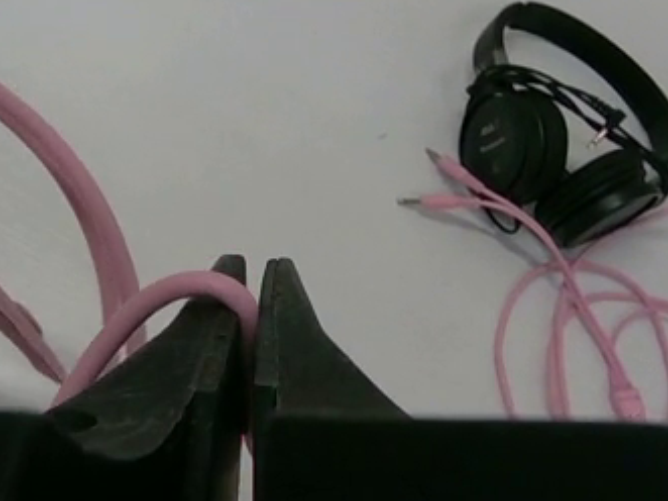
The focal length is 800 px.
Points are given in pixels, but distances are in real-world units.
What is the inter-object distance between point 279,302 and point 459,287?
0.37 metres

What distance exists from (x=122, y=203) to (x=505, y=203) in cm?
22.0

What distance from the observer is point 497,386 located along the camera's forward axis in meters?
0.46

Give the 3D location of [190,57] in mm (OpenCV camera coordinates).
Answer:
(-86, -116, 465)

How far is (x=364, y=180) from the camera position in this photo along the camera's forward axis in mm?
477

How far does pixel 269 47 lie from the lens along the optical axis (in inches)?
19.11

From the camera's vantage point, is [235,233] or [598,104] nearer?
[235,233]

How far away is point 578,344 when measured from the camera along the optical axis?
19.23 inches

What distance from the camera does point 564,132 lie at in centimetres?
45.6

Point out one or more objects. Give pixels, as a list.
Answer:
- pink cable (138, 306)

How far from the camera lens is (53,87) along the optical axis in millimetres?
430

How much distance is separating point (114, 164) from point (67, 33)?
8.7 cm

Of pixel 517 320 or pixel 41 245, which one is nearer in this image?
pixel 41 245

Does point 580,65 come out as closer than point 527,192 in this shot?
No

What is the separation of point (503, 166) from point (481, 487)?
1.452 feet

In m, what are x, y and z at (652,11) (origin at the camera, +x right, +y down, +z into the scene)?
(0.246, -0.185, 0.609)

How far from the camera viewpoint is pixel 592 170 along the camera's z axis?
1.498 feet

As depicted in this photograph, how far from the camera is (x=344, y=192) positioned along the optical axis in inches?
18.49
